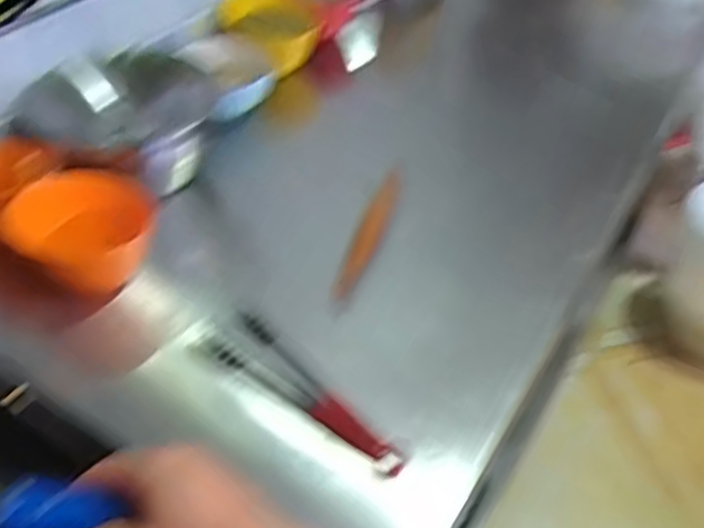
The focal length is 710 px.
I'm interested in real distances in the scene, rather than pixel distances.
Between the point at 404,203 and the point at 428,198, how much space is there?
0.186 ft

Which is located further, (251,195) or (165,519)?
(251,195)

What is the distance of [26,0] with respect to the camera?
94.8cm

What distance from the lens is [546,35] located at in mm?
1684

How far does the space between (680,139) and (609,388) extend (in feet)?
2.134

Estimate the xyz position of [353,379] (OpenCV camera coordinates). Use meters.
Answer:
(0.002, 0.137, 0.853)

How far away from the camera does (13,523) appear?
436 mm

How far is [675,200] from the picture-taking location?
5.789 ft

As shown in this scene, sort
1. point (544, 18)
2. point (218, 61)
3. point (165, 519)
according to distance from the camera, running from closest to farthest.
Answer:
point (165, 519), point (218, 61), point (544, 18)

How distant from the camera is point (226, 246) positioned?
3.935 feet

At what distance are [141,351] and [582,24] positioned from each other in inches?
51.72

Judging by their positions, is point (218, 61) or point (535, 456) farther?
point (535, 456)

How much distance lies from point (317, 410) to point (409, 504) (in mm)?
144

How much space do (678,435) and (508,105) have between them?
3.043 ft

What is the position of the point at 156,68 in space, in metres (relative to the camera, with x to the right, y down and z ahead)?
(-0.296, -0.297, 1.080)

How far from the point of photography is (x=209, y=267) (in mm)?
1194

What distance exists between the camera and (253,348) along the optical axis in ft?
2.692

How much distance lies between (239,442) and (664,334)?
4.527ft

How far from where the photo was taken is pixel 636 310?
1834 mm

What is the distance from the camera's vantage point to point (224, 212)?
3.824 feet

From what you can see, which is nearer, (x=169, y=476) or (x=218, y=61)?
(x=169, y=476)

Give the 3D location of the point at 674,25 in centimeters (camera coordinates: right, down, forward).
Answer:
(77.3, -57.1, 167.8)

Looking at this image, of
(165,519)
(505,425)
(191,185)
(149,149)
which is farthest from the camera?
(191,185)
